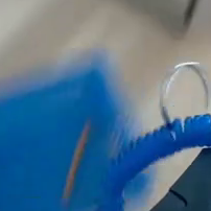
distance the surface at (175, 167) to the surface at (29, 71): 161 mm
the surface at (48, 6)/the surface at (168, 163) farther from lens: The surface at (48, 6)
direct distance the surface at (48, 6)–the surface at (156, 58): 119 mm
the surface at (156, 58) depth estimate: 332 mm
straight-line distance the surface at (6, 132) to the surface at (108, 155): 87 mm
